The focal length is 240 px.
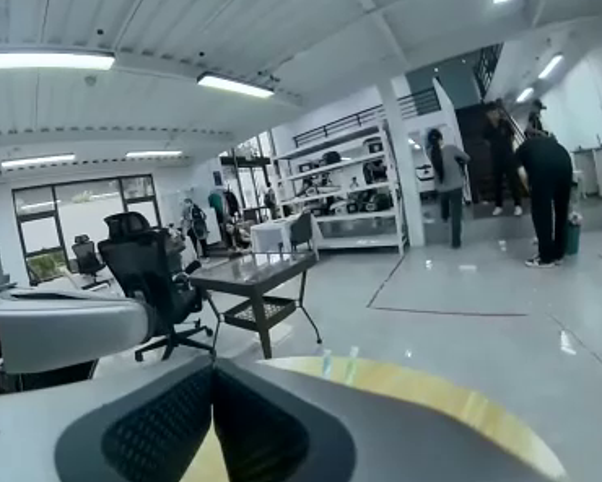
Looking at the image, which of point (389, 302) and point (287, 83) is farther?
point (287, 83)

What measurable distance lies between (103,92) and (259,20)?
1862 mm

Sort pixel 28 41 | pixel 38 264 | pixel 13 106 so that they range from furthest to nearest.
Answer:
1. pixel 38 264
2. pixel 13 106
3. pixel 28 41

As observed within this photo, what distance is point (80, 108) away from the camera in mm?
1886

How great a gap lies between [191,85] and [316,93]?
2.105 metres

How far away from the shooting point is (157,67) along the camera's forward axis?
1.758m

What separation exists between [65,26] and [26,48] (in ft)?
1.400

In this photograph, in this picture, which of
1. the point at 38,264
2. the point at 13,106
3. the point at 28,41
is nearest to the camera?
the point at 28,41

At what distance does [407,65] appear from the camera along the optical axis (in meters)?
3.049

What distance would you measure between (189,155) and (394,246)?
407.3 centimetres

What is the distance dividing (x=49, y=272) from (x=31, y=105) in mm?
3106

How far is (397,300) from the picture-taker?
2066mm

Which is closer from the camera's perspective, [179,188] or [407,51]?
[407,51]

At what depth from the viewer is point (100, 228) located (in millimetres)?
3418

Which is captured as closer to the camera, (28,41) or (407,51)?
(28,41)

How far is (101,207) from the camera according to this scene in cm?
343.5

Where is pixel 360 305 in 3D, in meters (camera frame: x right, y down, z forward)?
(0.501, 0.525, 2.082)

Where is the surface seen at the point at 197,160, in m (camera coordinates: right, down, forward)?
(-2.077, -1.703, 4.617)

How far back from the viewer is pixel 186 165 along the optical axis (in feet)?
14.883

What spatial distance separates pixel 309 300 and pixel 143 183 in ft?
12.800

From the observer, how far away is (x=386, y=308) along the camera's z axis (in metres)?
1.966

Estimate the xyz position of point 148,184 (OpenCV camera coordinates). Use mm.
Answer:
(-2913, -1118, 4075)

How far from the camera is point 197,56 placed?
2003 millimetres
